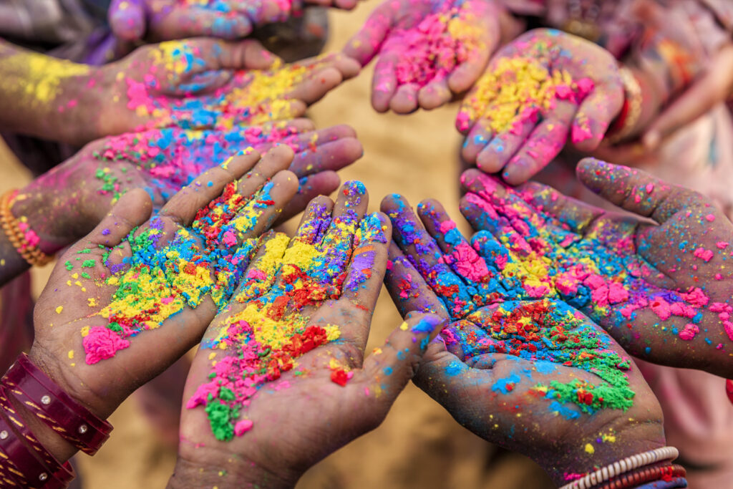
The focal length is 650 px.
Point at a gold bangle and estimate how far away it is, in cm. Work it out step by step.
Position in the image: (632, 106)
Endpoints: (622, 140), (633, 72)
Size in pixels = sqrt((633 - 622)^2 + (140 - 72)^2) = 69 px
Actual size ≈ 5.0 cm
Distance from the camera = focal length * actual size / size in pixels = 650 * 5.0 / 69 = 47.1 cm
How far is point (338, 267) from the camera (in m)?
0.346
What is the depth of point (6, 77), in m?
0.476
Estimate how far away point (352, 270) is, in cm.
34.0
